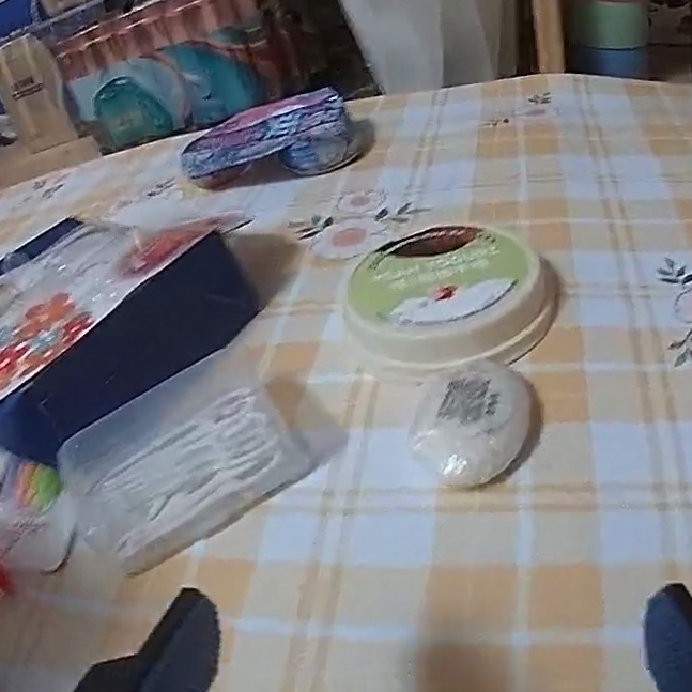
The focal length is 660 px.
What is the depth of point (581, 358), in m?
0.239
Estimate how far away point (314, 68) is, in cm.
58.2
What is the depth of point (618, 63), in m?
0.462
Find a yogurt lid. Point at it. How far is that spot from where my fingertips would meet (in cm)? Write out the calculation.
Where the fingertips would meet: at (440, 609), depth ≈ 12.9 cm
Yogurt lid: at (447, 293), depth ≈ 24.8 cm
Forward = object depth − fingertip depth = 24.8 − 12.9 = 11.9 cm
Right of the fingertips ≈ 0.4 cm
Down from the fingertips ≈ -8.7 cm
Straight-line distance = √(forward² + right² + down²) = √(11.9² + 0.4² + (-8.7)²) = 14.7 cm
